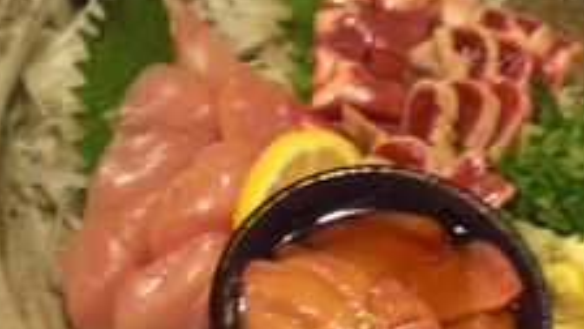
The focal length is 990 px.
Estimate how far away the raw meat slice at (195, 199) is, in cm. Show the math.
Endpoints: (230, 140), (155, 258)
Real size ~ 4.8 cm
Size in the image = sqrt((230 - 155)**2 + (258 - 140)**2) = 140 px
Depth = focal length * real size / size in the image = 990 * 4.8 / 140 = 33.9 cm
